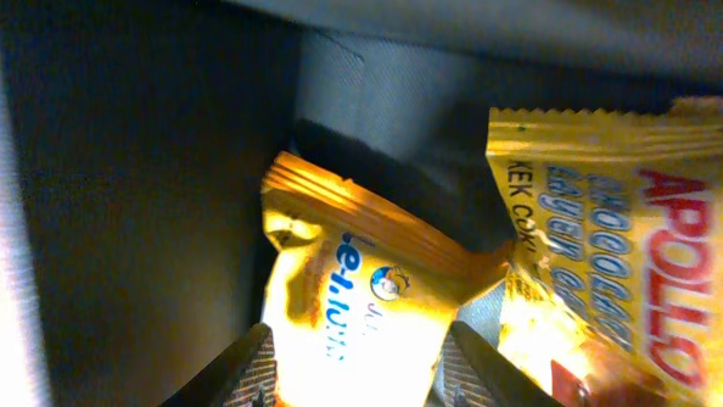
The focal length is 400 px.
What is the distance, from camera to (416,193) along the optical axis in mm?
114

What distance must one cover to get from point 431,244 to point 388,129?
3.4 cm

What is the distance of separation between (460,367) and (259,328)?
4.4 cm

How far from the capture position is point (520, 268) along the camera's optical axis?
0.108 meters

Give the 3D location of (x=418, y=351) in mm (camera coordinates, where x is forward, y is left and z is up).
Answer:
(104, -15, -39)

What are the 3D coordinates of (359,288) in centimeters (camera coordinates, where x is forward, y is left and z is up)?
(10.6, 0.1, -2.3)

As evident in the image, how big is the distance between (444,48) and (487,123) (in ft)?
0.073

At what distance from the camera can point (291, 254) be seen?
111 mm

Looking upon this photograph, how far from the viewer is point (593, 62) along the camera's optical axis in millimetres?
93

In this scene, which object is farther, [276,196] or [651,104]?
[276,196]

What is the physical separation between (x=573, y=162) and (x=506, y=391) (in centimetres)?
5.4

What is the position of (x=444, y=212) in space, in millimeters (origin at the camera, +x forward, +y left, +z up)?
(114, -24, -3)

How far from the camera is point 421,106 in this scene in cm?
10.8

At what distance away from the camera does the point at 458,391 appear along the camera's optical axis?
79mm

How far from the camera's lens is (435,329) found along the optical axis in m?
0.101

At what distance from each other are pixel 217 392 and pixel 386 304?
0.051 m

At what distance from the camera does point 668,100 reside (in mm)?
91

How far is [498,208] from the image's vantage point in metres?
0.109

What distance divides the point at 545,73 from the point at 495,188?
3.1 centimetres

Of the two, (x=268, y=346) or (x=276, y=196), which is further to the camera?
(x=276, y=196)
